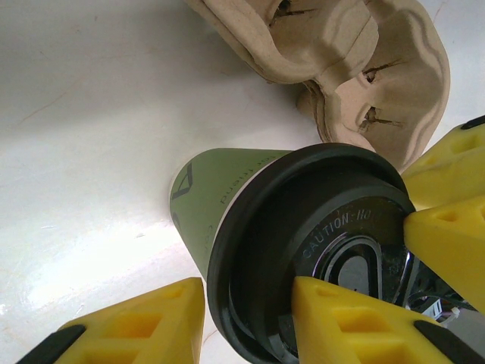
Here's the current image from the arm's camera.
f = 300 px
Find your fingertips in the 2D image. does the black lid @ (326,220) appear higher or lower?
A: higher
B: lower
A
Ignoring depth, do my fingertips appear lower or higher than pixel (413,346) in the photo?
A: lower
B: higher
B
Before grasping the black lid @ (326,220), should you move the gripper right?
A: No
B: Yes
B
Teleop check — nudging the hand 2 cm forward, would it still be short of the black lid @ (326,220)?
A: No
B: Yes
A
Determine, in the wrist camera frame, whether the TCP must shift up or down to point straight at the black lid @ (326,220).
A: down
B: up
B
